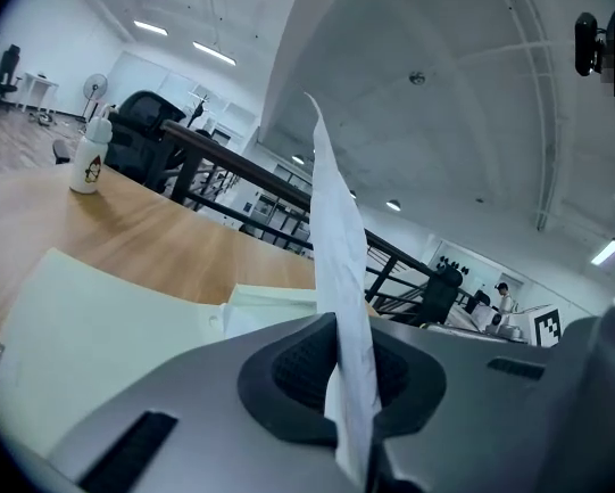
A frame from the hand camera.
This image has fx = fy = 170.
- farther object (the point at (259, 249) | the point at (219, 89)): the point at (219, 89)
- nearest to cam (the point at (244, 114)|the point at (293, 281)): the point at (293, 281)
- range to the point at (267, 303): 32.6 cm
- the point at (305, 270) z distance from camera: 67.8 cm
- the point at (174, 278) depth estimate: 28.7 cm
